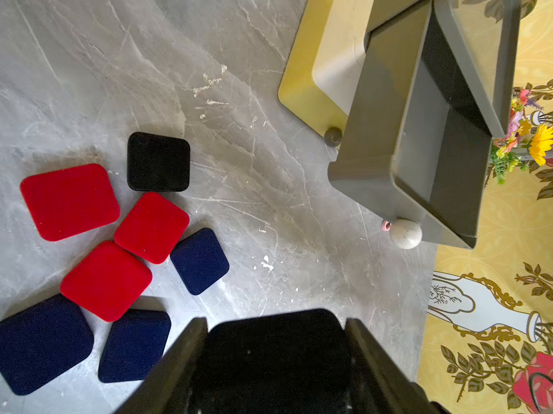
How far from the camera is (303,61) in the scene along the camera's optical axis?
30.8 cm

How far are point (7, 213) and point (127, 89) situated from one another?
14.6cm

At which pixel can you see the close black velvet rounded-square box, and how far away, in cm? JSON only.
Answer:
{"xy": [274, 358], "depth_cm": 8.6}

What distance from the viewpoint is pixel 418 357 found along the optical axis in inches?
25.90

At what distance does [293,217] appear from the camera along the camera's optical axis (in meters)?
0.373

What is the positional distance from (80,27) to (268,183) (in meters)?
0.251

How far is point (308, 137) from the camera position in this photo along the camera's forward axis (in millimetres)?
386

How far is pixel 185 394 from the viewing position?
7.3 centimetres

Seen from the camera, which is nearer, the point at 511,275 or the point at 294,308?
the point at 294,308

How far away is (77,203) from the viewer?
0.198 meters

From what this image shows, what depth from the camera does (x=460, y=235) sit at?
11.08 inches

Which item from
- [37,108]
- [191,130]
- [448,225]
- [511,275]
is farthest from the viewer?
[511,275]

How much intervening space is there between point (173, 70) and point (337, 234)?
1.154 ft

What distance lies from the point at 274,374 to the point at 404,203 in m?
0.160

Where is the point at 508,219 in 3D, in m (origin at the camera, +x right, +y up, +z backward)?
(0.639, -0.032, -0.655)

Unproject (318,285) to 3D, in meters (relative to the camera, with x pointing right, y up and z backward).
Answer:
(0.073, -0.129, -0.413)

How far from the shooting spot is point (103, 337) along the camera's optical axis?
0.232 meters

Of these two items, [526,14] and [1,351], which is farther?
[526,14]
